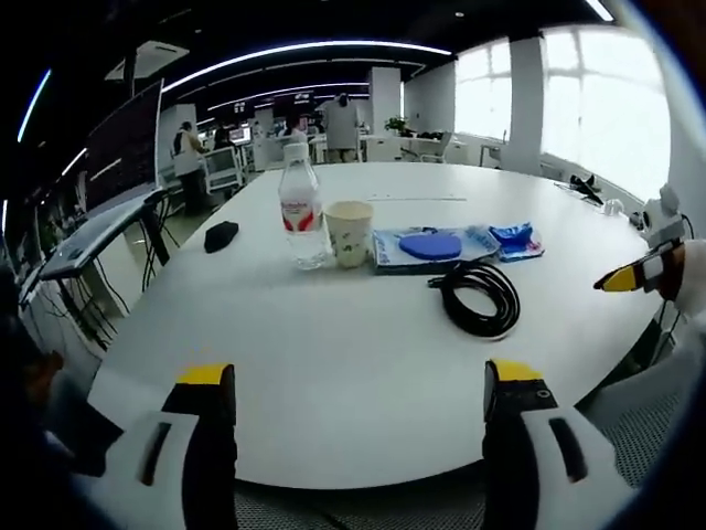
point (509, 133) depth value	247 centimetres
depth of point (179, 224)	246 centimetres
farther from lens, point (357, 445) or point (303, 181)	Point (303, 181)
